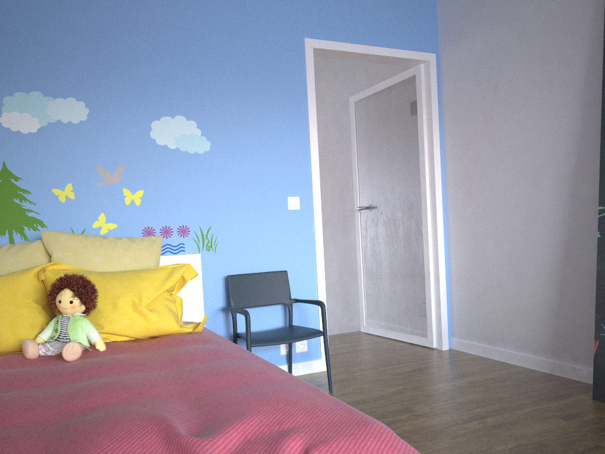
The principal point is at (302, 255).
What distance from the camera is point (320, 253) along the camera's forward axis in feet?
11.0

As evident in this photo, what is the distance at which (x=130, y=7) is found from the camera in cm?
288

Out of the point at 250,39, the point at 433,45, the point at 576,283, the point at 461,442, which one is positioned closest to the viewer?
the point at 461,442

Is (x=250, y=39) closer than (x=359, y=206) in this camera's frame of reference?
Yes

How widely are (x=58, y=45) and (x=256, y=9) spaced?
1166mm

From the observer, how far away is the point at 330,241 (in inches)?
215

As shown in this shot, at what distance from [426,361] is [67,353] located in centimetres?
234

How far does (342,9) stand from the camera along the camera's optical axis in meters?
3.43

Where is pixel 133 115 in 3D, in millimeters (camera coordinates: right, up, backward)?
(-936, 775, -2892)

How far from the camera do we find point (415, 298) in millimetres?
4001

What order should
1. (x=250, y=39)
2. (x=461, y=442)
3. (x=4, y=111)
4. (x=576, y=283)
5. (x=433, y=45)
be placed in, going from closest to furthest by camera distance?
1. (x=461, y=442)
2. (x=4, y=111)
3. (x=576, y=283)
4. (x=250, y=39)
5. (x=433, y=45)

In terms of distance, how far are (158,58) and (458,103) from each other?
6.58ft

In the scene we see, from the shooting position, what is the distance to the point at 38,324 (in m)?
2.12

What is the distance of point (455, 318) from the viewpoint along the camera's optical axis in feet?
12.4

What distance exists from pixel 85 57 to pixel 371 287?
109 inches

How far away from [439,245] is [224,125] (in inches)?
68.6

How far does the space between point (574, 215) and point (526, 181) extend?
15.2 inches

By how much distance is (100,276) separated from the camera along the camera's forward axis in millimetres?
2249

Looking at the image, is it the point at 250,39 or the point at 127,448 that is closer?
the point at 127,448

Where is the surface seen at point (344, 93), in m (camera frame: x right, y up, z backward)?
(0.40, 1.55, -5.02)

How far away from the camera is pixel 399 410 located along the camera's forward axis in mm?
2554

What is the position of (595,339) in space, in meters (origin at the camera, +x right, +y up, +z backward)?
(1.44, -0.41, -2.56)

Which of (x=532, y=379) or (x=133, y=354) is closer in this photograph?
(x=133, y=354)
